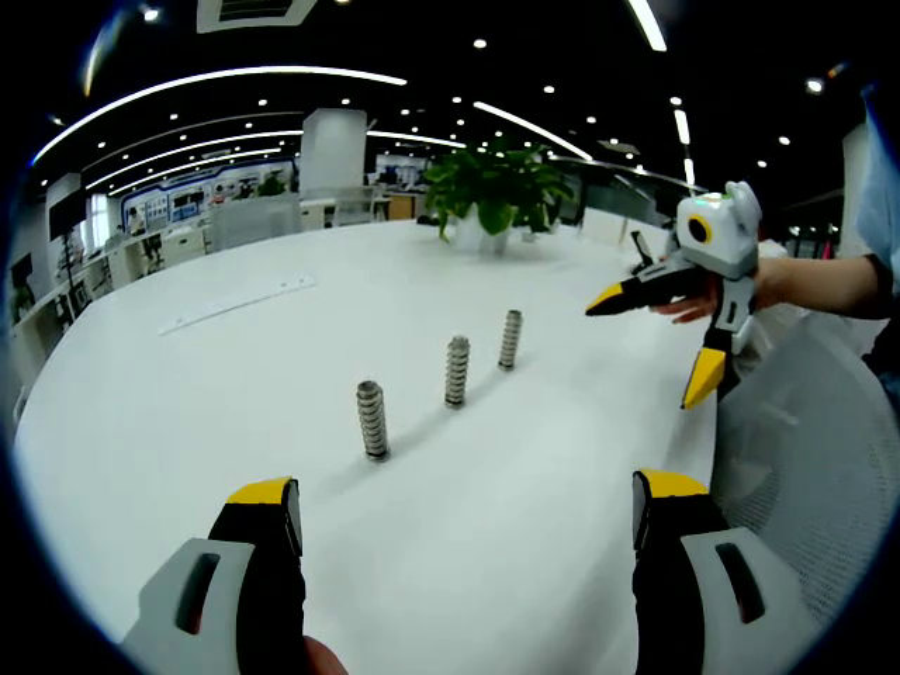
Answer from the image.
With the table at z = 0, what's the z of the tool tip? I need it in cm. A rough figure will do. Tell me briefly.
The drop is 5 centimetres.
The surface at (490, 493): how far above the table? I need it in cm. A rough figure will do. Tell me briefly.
Its height is 0 centimetres.
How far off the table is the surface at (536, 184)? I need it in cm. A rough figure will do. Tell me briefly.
It's 19 centimetres up.
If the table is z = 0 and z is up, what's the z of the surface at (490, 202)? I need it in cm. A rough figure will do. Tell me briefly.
Its height is 13 centimetres.
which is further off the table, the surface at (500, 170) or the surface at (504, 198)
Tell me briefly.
It's the surface at (500, 170).
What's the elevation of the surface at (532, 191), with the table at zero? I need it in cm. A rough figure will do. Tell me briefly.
It's 17 centimetres up.
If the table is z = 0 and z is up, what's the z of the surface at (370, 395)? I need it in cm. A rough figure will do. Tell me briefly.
Its height is 6 centimetres.
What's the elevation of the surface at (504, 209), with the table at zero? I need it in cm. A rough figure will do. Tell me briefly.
Its height is 12 centimetres.
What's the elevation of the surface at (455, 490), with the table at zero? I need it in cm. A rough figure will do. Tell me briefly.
It's 0 centimetres up.
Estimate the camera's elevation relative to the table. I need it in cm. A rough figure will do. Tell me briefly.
It's 16 centimetres up.
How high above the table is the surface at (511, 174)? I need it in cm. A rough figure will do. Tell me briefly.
Its height is 20 centimetres.
